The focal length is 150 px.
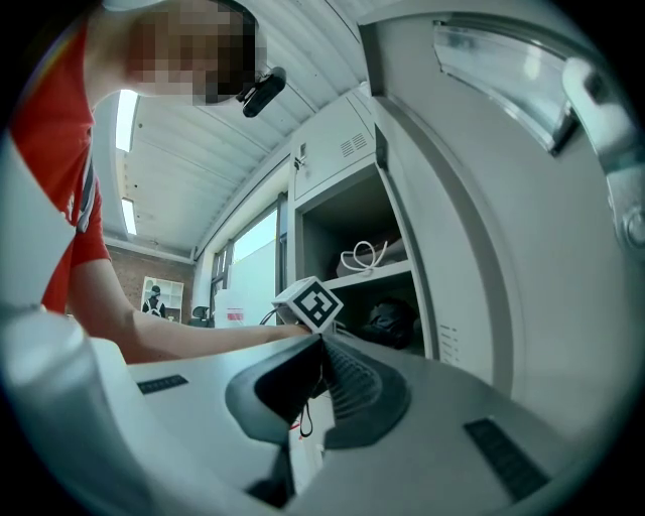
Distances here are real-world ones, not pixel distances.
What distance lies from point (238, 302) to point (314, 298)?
1278 millimetres

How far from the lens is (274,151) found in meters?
1.564

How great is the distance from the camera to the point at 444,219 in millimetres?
105

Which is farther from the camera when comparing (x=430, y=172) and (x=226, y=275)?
(x=226, y=275)

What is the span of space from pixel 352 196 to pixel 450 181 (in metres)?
0.316

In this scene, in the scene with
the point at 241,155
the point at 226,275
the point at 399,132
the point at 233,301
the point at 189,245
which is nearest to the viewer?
the point at 399,132

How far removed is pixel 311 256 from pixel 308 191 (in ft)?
0.590

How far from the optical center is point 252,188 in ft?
6.244

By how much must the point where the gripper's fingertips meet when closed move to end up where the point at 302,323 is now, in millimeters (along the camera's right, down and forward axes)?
(-22, 40, 98)

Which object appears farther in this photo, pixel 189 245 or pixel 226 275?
pixel 189 245

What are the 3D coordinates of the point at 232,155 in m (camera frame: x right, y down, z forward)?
(-1.178, -1.311, 1.578)

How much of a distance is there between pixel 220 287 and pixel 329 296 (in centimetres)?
342.0

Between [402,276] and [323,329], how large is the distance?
0.216 metres

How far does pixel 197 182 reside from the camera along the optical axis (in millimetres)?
1793

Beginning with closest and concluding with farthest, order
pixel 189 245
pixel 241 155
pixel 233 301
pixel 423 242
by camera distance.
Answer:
pixel 423 242 → pixel 233 301 → pixel 241 155 → pixel 189 245

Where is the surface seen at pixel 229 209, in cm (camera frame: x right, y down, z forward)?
(-154.9, -79.0, 220.9)

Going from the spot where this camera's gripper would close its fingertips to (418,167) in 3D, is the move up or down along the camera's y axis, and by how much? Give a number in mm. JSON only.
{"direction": "up", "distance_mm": 141}

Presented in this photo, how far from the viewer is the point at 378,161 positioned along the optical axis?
273mm

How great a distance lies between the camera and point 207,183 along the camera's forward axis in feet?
6.123

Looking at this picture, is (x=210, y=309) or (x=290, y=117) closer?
(x=290, y=117)

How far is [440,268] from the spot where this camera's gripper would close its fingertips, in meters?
0.145

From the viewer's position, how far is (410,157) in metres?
0.133

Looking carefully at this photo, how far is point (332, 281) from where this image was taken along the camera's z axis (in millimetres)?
357

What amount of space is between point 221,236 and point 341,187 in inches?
123.40

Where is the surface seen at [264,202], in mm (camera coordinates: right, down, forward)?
(-856, -799, 2055)

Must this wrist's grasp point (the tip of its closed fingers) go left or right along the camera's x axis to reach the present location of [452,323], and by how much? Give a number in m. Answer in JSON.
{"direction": "right", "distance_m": 0.143}

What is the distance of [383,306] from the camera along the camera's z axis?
31.5cm
